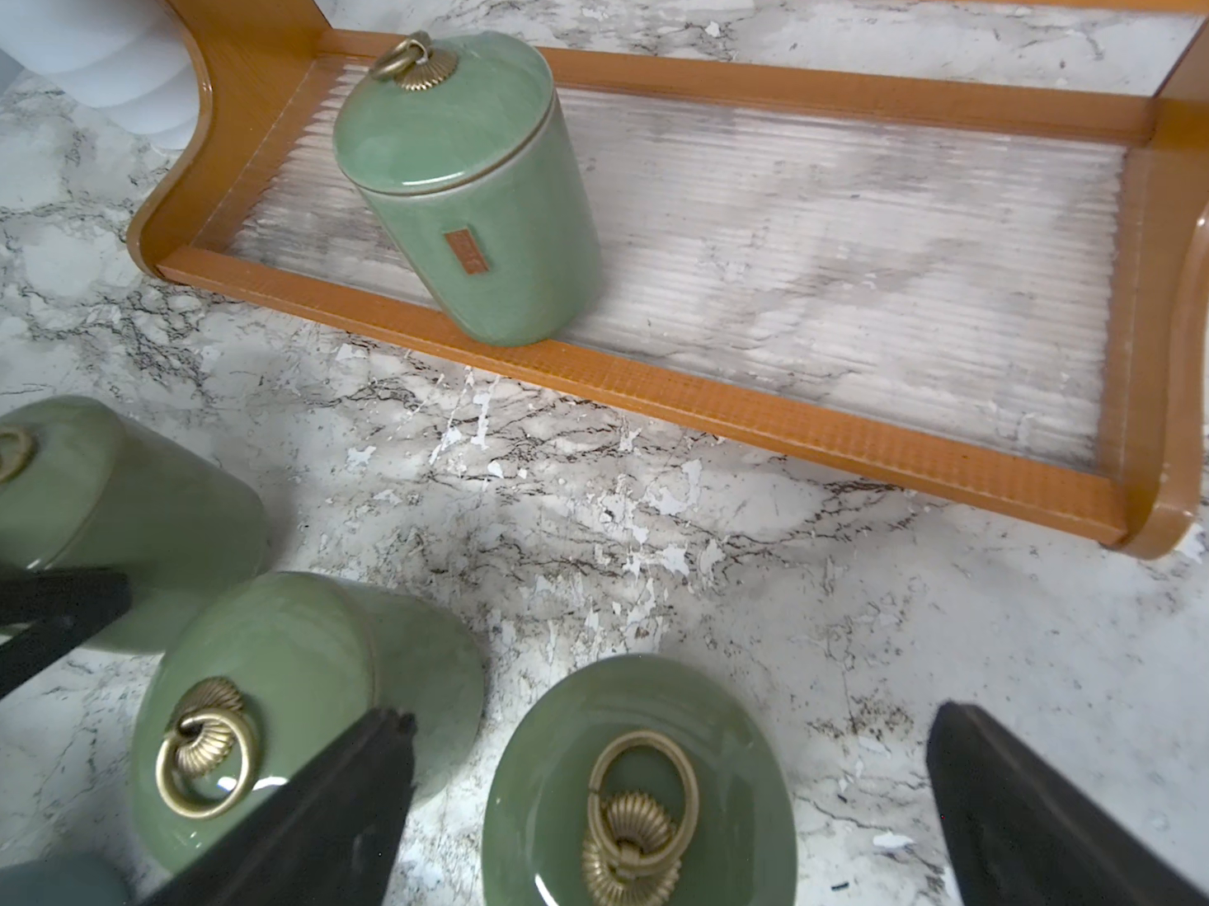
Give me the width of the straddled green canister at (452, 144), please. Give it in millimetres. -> 71 mm.
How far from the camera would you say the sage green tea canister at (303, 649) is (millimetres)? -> 152 mm.
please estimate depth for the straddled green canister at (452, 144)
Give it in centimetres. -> 18 cm.
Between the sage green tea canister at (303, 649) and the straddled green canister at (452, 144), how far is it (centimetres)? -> 15 cm.
